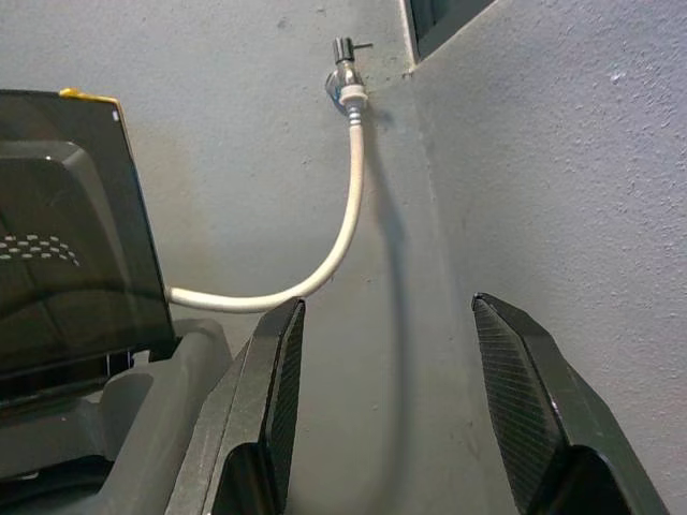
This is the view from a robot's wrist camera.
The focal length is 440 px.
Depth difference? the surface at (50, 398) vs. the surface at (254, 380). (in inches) Approximately 14.4in.
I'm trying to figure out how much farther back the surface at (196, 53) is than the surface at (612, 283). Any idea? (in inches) Approximately 7.6in.
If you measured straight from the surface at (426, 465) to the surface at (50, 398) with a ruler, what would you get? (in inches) Approximately 21.9in.
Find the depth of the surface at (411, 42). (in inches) Approximately 23.0in.
